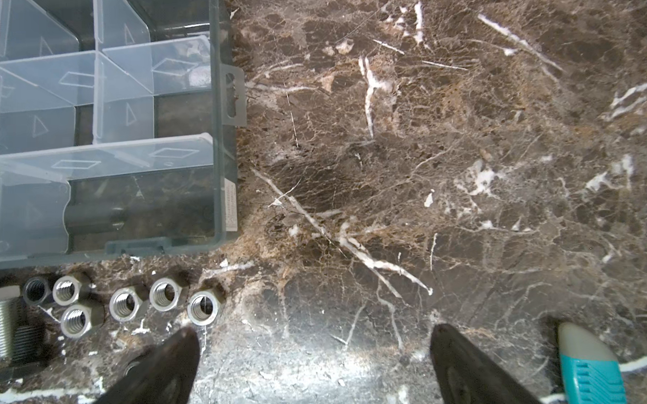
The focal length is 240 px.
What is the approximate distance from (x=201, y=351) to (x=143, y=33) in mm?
255

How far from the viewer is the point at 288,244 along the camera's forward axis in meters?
0.20

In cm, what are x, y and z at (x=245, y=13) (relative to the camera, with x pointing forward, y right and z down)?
(22.6, -7.4, -16.6)

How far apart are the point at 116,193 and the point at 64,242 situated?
2.03 inches

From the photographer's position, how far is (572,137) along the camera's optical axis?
0.21 metres

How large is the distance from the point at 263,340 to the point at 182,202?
124 mm

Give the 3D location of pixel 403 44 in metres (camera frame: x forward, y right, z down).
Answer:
(0.220, 0.071, -0.132)

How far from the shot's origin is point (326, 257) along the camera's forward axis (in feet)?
0.65

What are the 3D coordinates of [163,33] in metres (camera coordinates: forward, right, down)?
(0.221, -0.149, -0.147)

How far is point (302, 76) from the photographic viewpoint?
0.712 feet

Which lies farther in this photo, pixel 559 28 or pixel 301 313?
pixel 559 28

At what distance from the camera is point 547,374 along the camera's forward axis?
18.6cm

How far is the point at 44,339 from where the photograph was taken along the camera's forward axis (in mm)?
189

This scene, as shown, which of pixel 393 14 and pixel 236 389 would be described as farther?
pixel 393 14

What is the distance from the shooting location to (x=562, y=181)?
20.4cm

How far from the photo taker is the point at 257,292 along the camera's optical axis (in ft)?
0.64

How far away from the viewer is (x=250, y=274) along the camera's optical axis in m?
0.20

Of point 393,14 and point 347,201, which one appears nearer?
point 347,201

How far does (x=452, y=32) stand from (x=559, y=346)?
0.25 meters

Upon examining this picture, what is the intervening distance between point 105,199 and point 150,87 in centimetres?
9.7

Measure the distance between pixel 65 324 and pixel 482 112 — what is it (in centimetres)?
36.8
